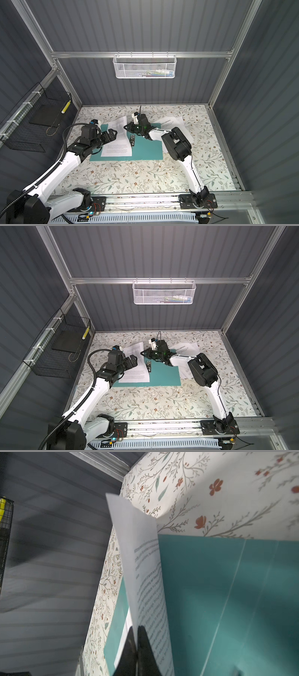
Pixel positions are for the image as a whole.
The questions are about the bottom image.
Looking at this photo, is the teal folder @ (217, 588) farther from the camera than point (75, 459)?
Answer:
No.
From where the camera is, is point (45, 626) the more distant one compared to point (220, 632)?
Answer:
Yes.
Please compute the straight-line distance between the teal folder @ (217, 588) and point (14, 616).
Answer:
62.9 centimeters.
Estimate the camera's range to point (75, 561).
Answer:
47.4 centimeters.
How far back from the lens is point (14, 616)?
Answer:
40.7 centimeters.
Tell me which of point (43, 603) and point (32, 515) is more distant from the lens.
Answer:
Point (43, 603).
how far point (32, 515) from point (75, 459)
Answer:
23.3 centimeters.
